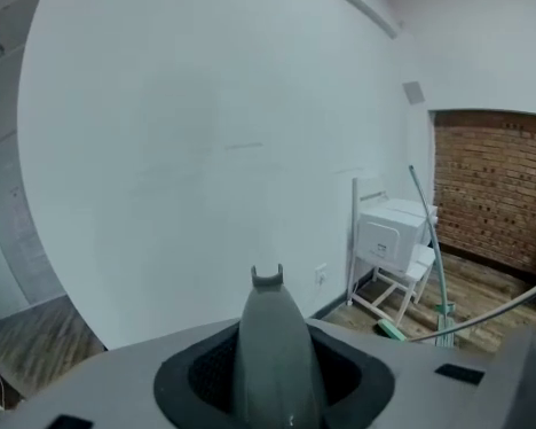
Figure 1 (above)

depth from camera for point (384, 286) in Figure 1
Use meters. 1.14 m.
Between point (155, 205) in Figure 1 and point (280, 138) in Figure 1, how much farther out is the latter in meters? 0.18 m.
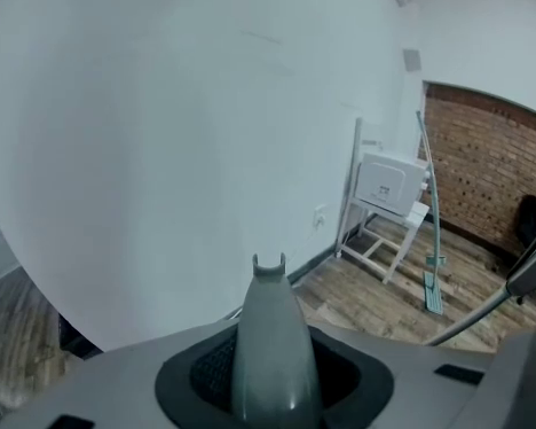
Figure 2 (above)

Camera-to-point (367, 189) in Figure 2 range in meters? 0.81 m.
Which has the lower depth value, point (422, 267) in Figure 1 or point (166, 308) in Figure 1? Point (166, 308) in Figure 1.
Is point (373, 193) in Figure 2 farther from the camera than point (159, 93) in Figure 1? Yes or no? Yes.
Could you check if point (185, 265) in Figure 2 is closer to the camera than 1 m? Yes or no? Yes.
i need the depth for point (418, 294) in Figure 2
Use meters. 0.76 m.
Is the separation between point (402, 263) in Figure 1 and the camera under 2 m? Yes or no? Yes.
